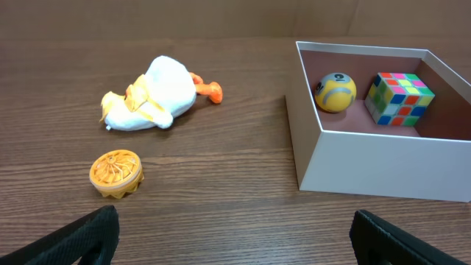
What lateral correction lines the TCP up with the colourful puzzle cube located at (399, 98)?
Options: left: 22.3 centimetres | right: 22.3 centimetres

right: 22.3 centimetres

How far sideways must you move the gripper to be aligned with the duck located at (157, 99)?
Options: left: 9.9 centimetres | right: 9.9 centimetres

left: 9.9 centimetres

Estimate the straight-line distance from the gripper tips to the round toy located at (335, 88).
Options: 56.2 centimetres | 29.3 centimetres | 107.8 centimetres

29.3 centimetres

